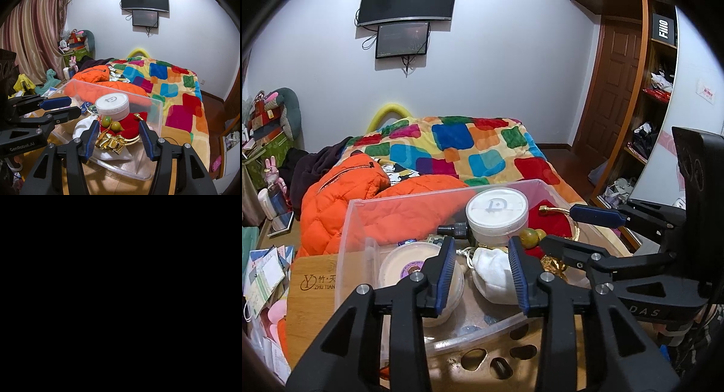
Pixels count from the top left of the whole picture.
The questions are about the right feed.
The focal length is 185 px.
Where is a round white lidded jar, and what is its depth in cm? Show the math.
Position in the image: (497, 215)
Edge pixels: (468, 222), (528, 212)
Size in pixels = sqrt((528 - 468)^2 + (222 - 212)^2) = 61 px
Physical size: about 5.9 cm
Distance from the camera = focal length * physical size / size in pixels = 185 * 5.9 / 61 = 17.9 cm
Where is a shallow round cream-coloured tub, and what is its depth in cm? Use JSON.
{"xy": [411, 265], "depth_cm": 13.1}
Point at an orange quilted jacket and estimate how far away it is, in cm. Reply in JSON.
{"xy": [344, 193], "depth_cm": 26.2}
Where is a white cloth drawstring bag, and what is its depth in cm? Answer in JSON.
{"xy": [495, 271], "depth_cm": 13.9}
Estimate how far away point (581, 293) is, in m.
0.067
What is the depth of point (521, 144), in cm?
71.4
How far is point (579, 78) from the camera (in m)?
1.707
